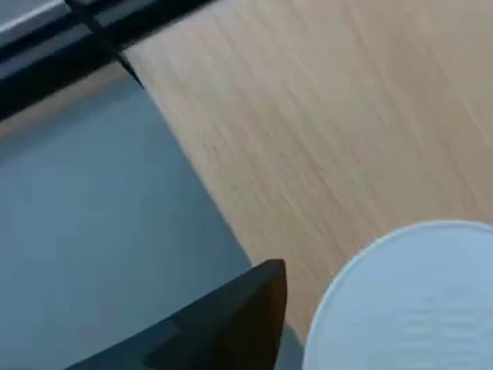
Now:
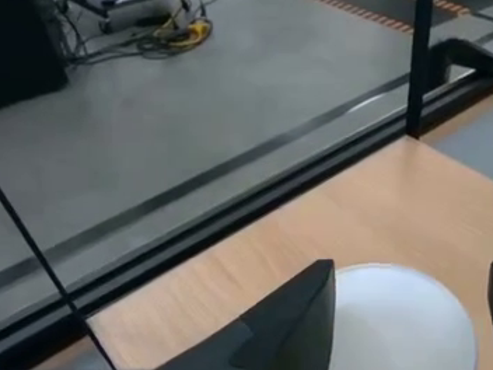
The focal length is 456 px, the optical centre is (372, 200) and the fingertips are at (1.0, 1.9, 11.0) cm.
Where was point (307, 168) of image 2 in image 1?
out of view
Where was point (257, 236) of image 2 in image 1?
out of view
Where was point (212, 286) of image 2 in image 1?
[276, 30]
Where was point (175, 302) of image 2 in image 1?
[229, 42]
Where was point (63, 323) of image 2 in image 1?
[83, 46]
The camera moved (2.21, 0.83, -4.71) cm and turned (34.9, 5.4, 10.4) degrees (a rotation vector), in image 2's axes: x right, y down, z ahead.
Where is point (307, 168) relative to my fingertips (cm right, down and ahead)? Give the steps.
Match in image 1: out of view, so can't triangulate
Estimated depth ≈ 30.6 cm
Right of the camera = (x - centre x) · depth / focal length = (307 - 372) · 30.6 / 456 = -4.4 cm
Down from the camera = (y - centre y) · depth / focal length = (168 - 200) · 30.6 / 456 = -2.1 cm
Offset = (right, down, depth) - fingertips = (-4.4, -2.1, 30.6) - (1.0, 1.9, 11.0) = (-5.4, -4.0, 19.6) cm
Would closing now pinch that exact spot? no
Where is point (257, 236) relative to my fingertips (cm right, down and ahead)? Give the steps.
Match in image 1: out of view, so can't triangulate
Estimated depth ≈ 22.0 cm
Right of the camera = (x - centre x) · depth / focal length = (257 - 372) · 22.0 / 456 = -5.5 cm
Down from the camera = (y - centre y) · depth / focal length = (236 - 200) · 22.0 / 456 = 1.7 cm
Offset = (right, down, depth) - fingertips = (-5.5, 1.7, 22.0) - (1.0, 1.9, 11.0) = (-6.5, -0.2, 11.0) cm
Would closing now pinch that exact spot? no
